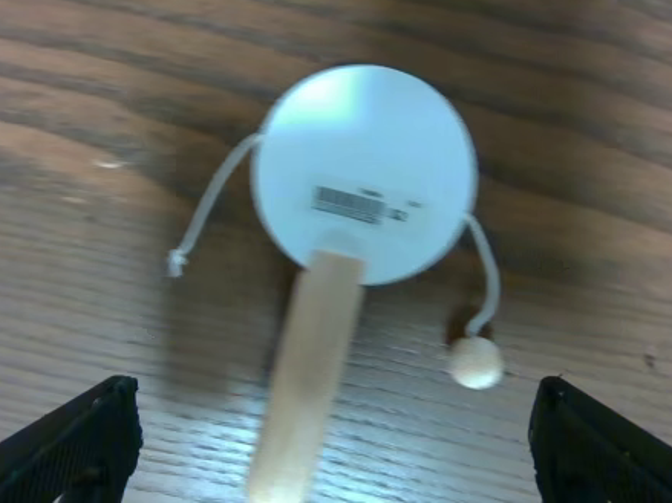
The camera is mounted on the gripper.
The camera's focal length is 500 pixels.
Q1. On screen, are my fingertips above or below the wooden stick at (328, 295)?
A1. below

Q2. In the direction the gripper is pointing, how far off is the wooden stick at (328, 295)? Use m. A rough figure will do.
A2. about 0.02 m

